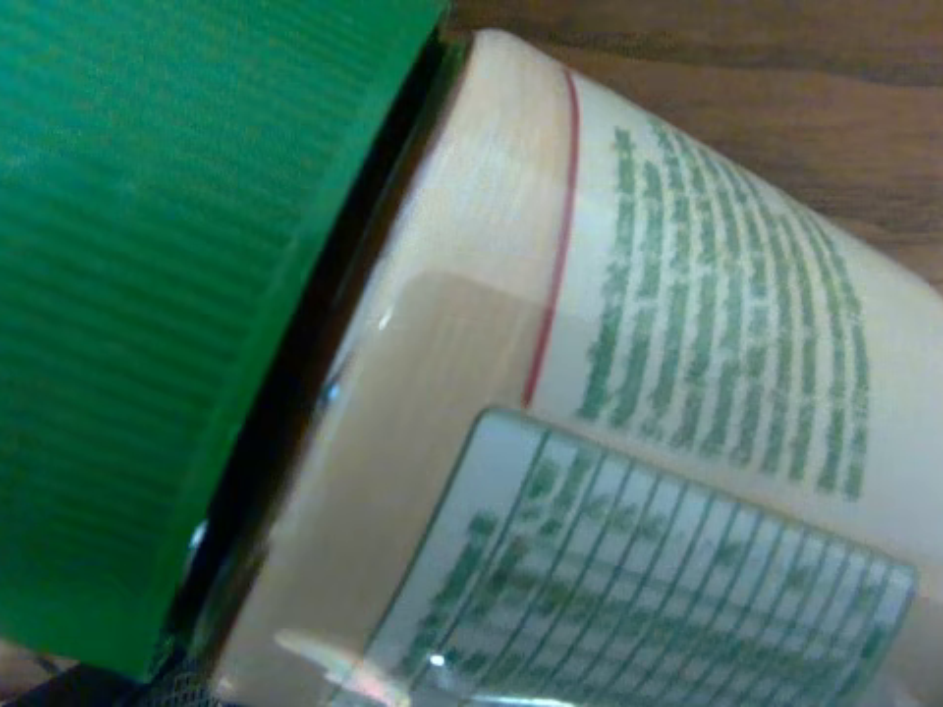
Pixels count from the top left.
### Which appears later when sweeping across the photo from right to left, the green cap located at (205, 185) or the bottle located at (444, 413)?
The green cap

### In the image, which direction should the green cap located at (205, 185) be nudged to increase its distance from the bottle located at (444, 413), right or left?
Left

